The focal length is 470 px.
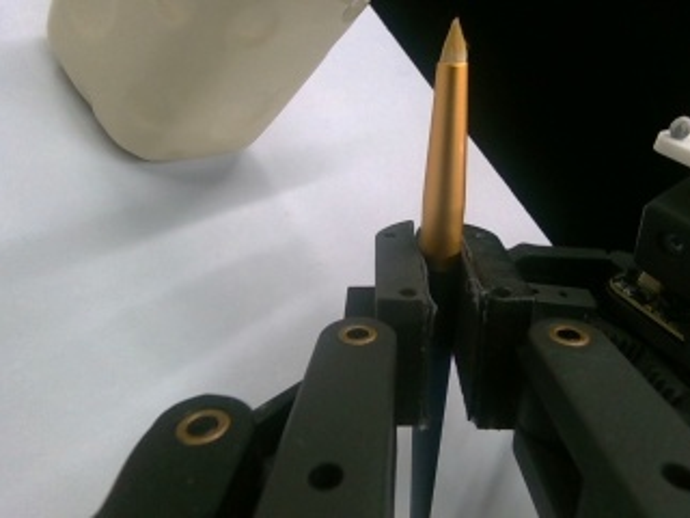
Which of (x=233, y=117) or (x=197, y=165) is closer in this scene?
(x=233, y=117)

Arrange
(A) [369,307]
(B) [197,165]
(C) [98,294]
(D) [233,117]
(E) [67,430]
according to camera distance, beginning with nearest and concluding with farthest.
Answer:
(A) [369,307] < (E) [67,430] < (C) [98,294] < (D) [233,117] < (B) [197,165]

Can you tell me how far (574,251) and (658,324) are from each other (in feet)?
0.143

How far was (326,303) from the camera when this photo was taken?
0.248 metres

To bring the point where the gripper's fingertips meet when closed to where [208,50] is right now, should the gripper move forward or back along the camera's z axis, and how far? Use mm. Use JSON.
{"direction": "forward", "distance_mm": 57}

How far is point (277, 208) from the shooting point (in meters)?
0.260

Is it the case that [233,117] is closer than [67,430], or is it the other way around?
[67,430]

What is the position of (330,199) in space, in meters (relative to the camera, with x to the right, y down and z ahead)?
(-0.008, -0.037, 0.292)

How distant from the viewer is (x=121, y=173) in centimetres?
21.0

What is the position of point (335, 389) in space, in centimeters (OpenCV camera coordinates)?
(-0.1, 1.7, 6.3)

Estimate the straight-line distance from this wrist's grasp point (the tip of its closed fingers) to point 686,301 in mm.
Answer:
90

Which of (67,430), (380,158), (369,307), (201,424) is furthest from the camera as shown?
(380,158)

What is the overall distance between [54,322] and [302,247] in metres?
0.121

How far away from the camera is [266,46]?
0.179 meters

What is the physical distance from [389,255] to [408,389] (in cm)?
2.8

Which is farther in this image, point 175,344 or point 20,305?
point 175,344

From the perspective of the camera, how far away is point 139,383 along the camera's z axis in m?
0.172

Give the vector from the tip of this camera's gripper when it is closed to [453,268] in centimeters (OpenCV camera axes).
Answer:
(0.3, 0.0, -1.3)

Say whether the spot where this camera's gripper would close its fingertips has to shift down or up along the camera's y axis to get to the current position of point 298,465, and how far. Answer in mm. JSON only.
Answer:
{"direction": "down", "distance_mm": 20}

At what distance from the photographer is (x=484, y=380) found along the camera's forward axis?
8.1 centimetres

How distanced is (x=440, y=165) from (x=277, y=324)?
14.7 cm

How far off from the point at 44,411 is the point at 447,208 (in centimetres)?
13.9

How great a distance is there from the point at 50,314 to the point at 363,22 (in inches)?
15.55

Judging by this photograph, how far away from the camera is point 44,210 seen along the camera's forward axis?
183 millimetres

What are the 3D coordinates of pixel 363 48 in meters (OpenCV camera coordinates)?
(0.017, -0.190, 0.423)

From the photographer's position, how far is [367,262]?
0.285 m

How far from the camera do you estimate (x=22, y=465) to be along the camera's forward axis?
142 mm
